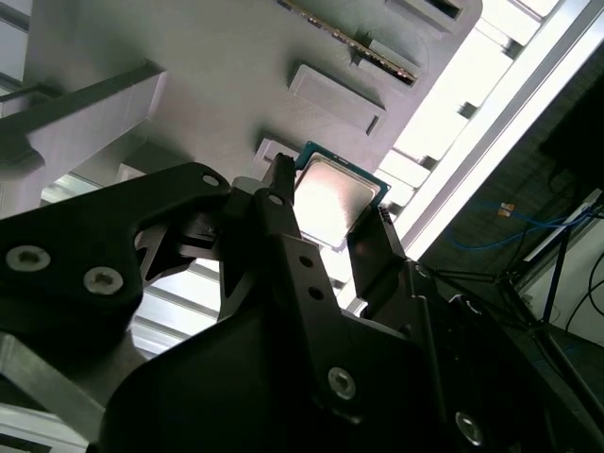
<question>Say whether the cpu at column 332, row 192 is located less than 3.3 in from the camera that shot this.</question>
<answer>nope</answer>
<question>Say whether the grey fixture block at column 237, row 85 is located less than 7 in from the camera that shot this.</question>
<answer>nope</answer>
<question>Say whether point column 379, row 296 is located less than 12 in from the camera that shot this.</question>
<answer>yep</answer>
